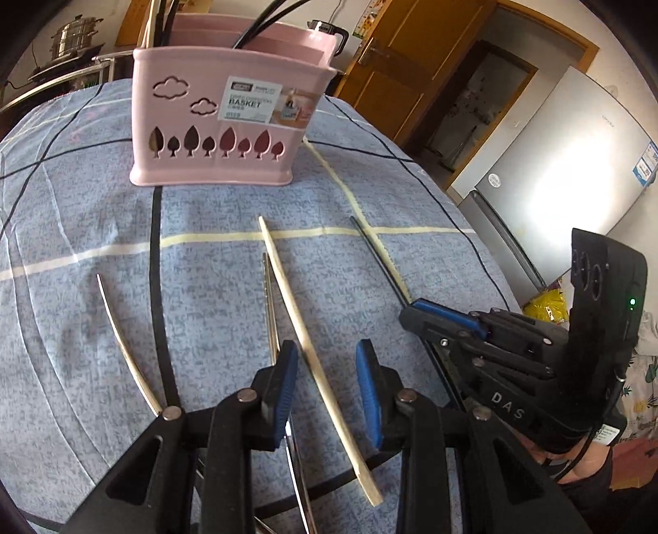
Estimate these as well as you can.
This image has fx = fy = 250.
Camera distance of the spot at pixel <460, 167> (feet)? 7.7
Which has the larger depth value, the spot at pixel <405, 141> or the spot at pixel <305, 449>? spot at pixel <405, 141>
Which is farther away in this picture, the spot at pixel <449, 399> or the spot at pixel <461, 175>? spot at pixel <461, 175>
